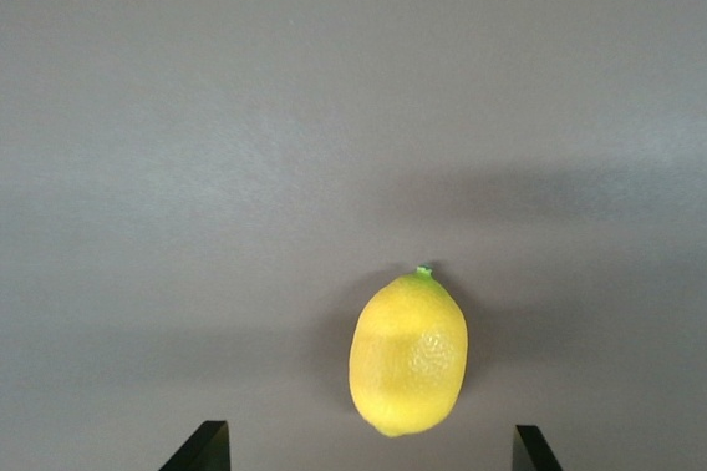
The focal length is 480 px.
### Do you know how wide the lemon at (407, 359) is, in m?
about 0.060 metres

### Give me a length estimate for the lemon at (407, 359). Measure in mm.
about 85 millimetres

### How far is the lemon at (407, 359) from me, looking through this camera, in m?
about 0.241 metres

